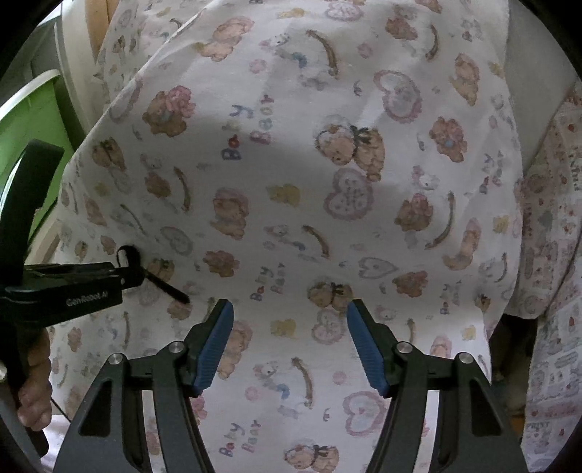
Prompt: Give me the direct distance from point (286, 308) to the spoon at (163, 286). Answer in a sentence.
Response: A string stretched from point (286, 308) to the spoon at (163, 286) would measure 0.118m.

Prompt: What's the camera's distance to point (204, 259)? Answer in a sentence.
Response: Point (204, 259) is at a depth of 0.192m.

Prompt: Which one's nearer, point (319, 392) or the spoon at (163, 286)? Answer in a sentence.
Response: Of point (319, 392) and the spoon at (163, 286), the lower depth value goes to point (319, 392).

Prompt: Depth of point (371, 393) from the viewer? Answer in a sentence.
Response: The depth of point (371, 393) is 0.130m.

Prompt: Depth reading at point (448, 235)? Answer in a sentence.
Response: In this image, the depth of point (448, 235) is roughly 0.121m.

